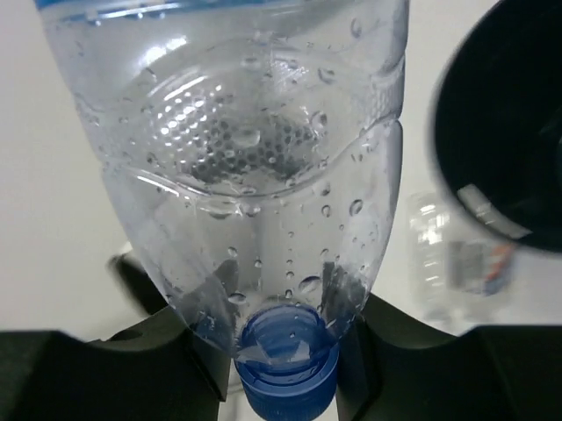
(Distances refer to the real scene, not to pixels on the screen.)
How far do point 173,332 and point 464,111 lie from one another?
0.311 meters

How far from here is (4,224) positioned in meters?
0.672

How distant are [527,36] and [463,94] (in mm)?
61

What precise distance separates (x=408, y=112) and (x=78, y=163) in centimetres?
67.1

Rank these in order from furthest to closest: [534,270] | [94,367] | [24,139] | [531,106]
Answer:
[24,139], [534,270], [531,106], [94,367]

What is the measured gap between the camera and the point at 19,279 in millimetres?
698

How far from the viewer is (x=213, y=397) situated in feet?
0.297

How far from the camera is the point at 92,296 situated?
774mm

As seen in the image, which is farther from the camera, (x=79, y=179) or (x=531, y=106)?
(x=79, y=179)

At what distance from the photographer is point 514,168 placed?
33.6cm

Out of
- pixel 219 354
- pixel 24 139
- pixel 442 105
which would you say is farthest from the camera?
pixel 24 139

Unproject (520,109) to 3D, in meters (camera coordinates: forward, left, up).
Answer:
(0.330, -0.225, 0.102)

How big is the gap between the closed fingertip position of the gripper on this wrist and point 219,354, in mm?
58

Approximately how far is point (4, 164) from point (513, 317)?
2.963 ft

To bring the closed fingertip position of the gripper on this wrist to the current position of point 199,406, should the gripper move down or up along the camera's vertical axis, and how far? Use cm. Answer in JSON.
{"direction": "down", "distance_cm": 2.0}

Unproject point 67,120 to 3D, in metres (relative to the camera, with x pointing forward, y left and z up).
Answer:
(0.704, 0.453, 0.194)

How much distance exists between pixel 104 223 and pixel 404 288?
644 millimetres

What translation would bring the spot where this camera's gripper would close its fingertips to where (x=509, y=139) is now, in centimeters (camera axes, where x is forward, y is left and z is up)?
(18.7, -22.1, 9.6)

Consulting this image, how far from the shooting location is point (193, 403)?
7.0cm

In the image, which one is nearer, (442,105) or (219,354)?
(219,354)

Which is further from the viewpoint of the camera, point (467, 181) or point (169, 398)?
point (467, 181)

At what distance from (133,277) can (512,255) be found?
62.7 cm

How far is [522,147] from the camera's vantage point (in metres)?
0.346

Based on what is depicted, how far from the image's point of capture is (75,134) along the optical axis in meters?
0.715

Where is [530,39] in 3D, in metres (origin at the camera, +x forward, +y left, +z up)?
(0.277, -0.198, 0.143)

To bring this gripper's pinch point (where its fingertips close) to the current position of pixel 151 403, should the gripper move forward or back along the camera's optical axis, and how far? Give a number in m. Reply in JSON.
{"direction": "back", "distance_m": 0.093}

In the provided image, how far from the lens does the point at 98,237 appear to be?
0.763m
